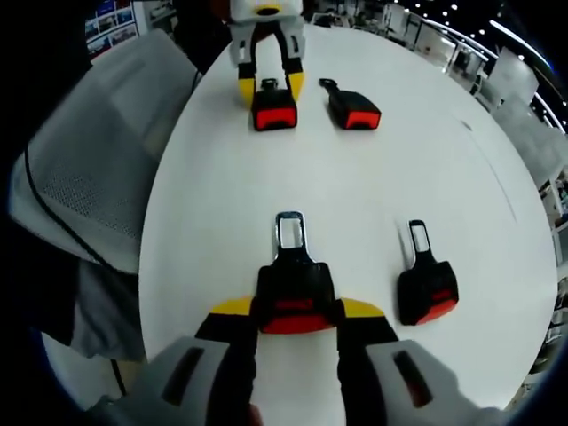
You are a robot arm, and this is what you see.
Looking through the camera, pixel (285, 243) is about 0.14 m away.
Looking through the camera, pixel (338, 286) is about 0.13 m away.
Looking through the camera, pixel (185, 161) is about 0.18 m away.
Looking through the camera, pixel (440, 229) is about 0.15 m away.
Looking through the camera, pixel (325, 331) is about 0.12 m away.
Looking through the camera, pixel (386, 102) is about 0.25 m away.
